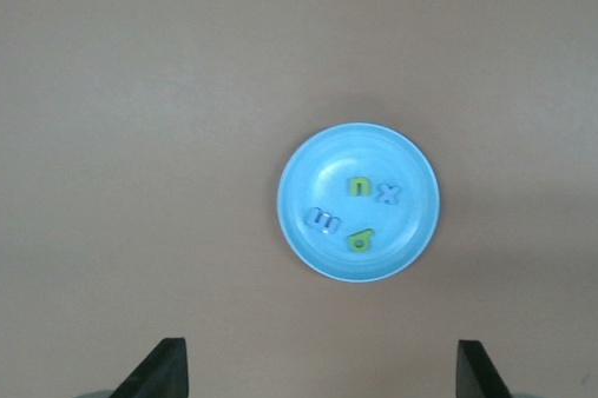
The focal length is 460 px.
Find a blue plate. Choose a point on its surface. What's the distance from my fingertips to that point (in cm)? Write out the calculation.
Where the fingertips would meet: pixel (321, 366), depth ≈ 16.4 cm
Blue plate: pixel (359, 187), depth ≈ 58.6 cm
Ahead = object depth − fingertip depth = 58.6 − 16.4 = 42.2 cm
Right of the fingertips ≈ 2.1 cm
Down from the fingertips ≈ -7.0 cm
Distance = √(ahead² + right² + down²) = √(42.2² + 2.1² + (-7.0)²) = 42.8 cm
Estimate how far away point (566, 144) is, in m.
0.595
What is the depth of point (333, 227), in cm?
59.0
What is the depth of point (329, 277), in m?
0.604
